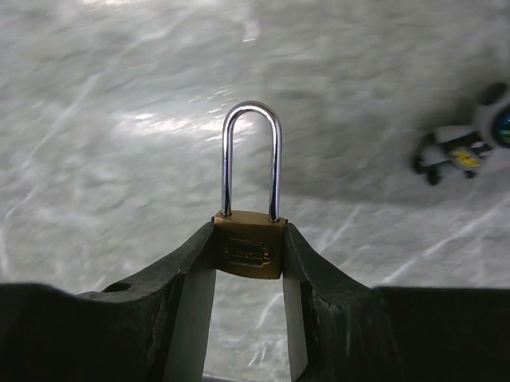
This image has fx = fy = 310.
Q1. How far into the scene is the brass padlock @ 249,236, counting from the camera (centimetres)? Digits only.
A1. 12.7

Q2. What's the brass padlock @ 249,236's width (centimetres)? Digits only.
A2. 2.5

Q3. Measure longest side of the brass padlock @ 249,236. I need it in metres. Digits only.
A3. 0.071

